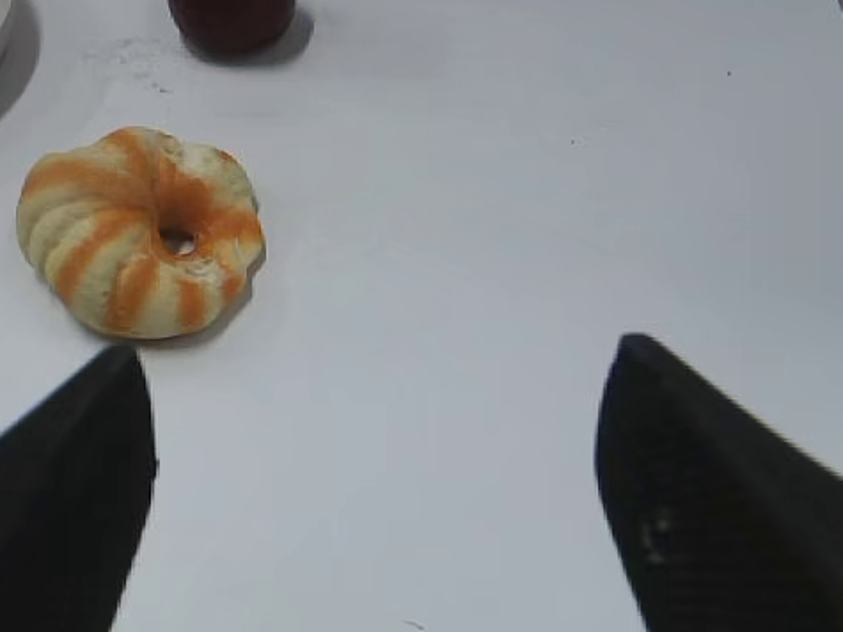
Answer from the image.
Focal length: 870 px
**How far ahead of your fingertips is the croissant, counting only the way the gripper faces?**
about 0.245 m

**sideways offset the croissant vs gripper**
left 0.099 m

